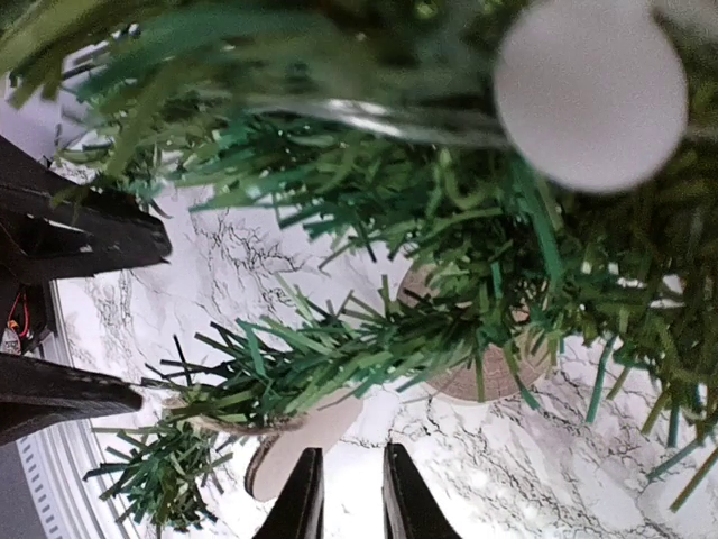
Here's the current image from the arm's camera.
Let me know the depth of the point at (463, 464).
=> About 20.9 cm.
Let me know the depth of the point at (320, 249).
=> About 28.7 cm.
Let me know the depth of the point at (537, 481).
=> About 19.4 cm.
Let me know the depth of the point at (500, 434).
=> About 21.1 cm.
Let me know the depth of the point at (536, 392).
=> About 21.6 cm.
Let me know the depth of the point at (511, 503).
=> About 19.2 cm.
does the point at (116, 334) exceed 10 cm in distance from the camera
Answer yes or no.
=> Yes.
